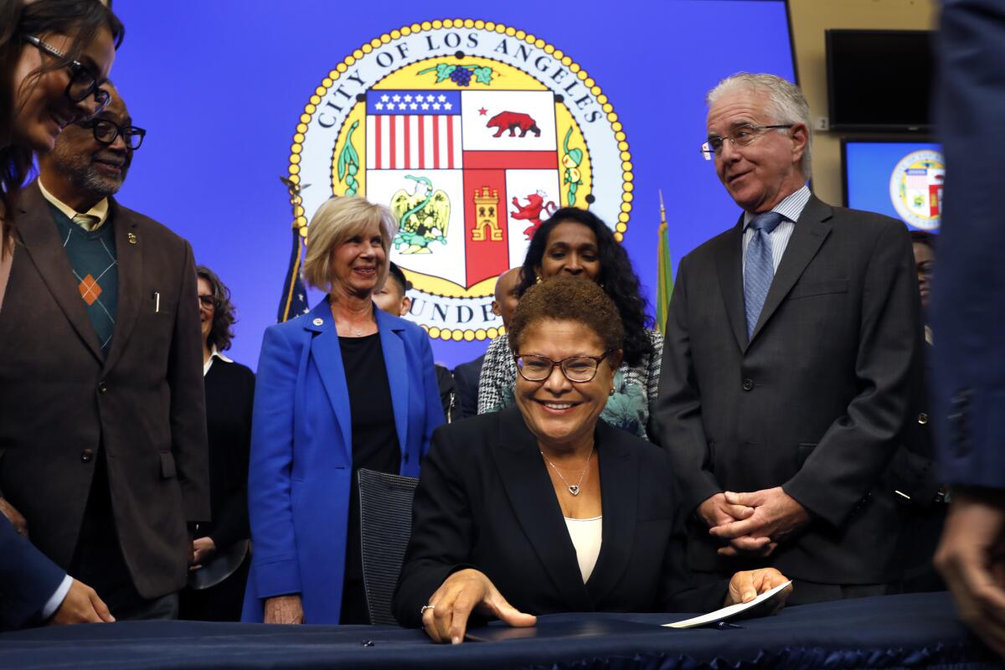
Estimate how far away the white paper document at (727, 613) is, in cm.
134.4
